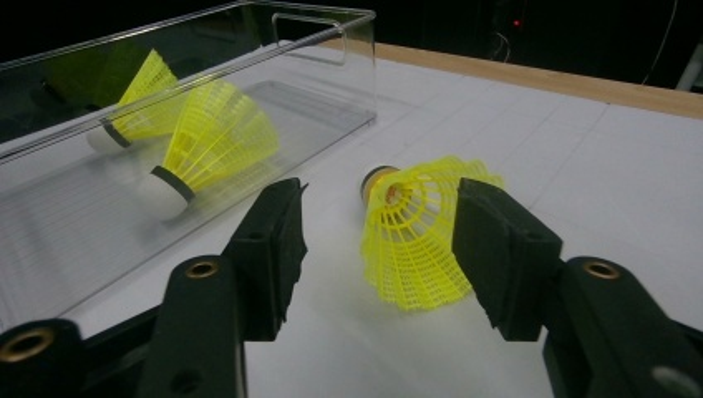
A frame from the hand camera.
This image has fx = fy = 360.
Operator: Give me the range from the camera to the loose shuttlecock near <420, 228>.
Robot: 17.7 centimetres
Operator: Give me the range from the camera to point <327, 237>.
Robot: 18.7 centimetres
Operator: Give me the range from the camera to point <400, 121>.
Robot: 27.6 centimetres
Operator: Give me the range from the camera to point <650, 194>.
Robot: 19.1 centimetres
Operator: Give me the range from the camera to point <98, 178>.
Robot: 14.9 centimetres
